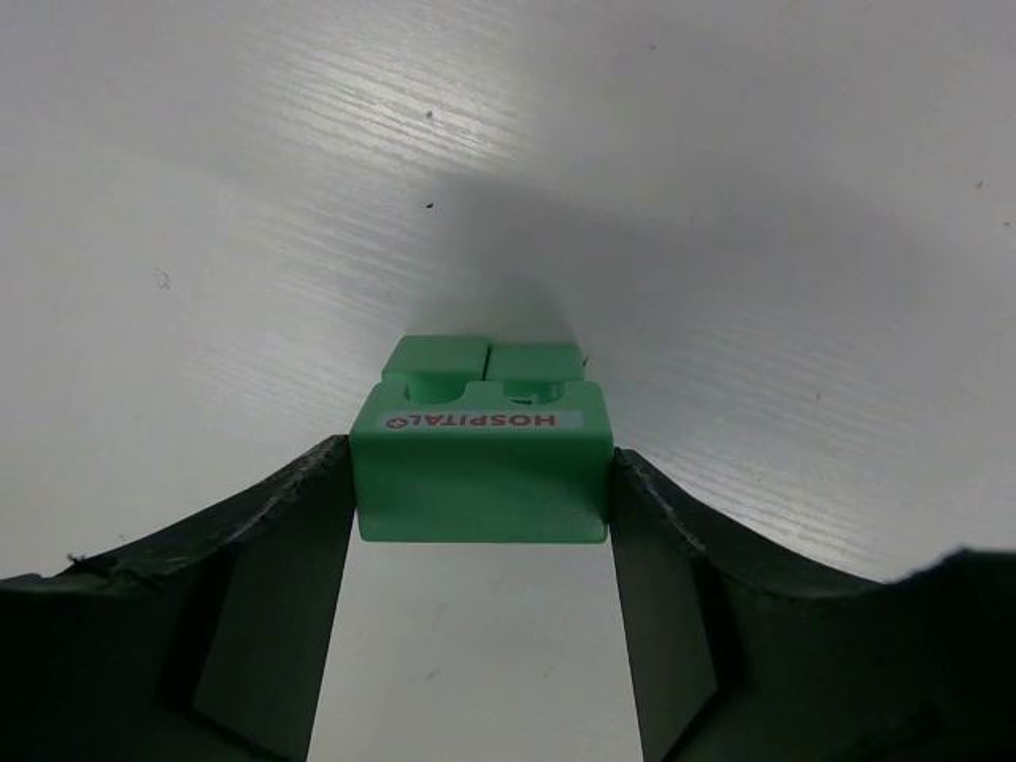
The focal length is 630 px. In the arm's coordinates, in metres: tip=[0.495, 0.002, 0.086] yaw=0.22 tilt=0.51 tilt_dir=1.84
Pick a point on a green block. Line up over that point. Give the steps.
Green block: at (502, 461)
Spot straight below the gripper: (482, 456)
Offset right in the picture ≈ 0.005 m
Offset up in the picture ≈ 0.003 m
Picture right, in the arm's axes = (cos(yaw), sin(yaw)) = (cos(0.22), sin(0.22)) = (0.976, 0.218)
Picture up, in the arm's axes = (-sin(yaw), cos(yaw)) = (-0.218, 0.976)
Move = offset right * picture right + offset up * picture up = 0.005 * (0.976, 0.218) + 0.003 * (-0.218, 0.976) = (0.004, 0.004) m
Goal = tip + move = (0.495, 0.002) + (0.004, 0.004) = (0.499, 0.006) m
Length of the move = sqrt(0.004^2 + 0.004^2) = 0.006 m
Lined up to begin with (within 0.02 m)? 0.006 < 0.02, so yes
